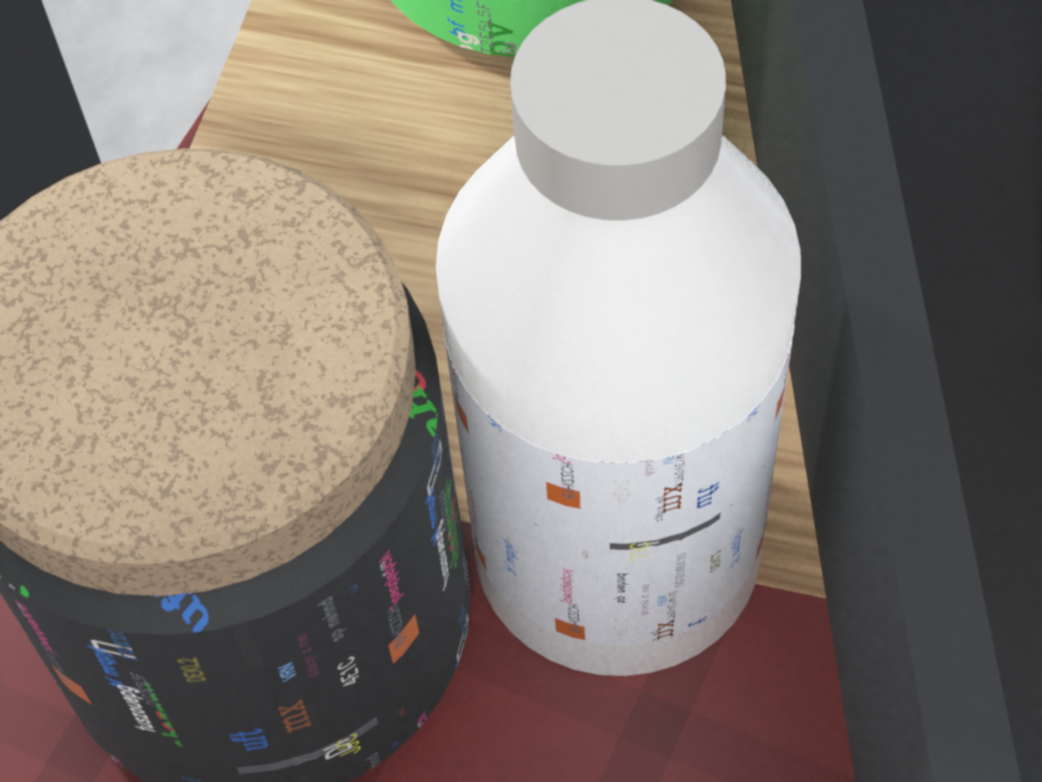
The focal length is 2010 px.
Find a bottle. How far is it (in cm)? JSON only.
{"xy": [618, 344], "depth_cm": 29.8}
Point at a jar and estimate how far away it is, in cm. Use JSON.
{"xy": [225, 471], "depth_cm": 29.8}
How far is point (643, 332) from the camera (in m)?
0.297
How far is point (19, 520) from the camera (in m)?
0.295
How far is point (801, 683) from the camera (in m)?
0.390
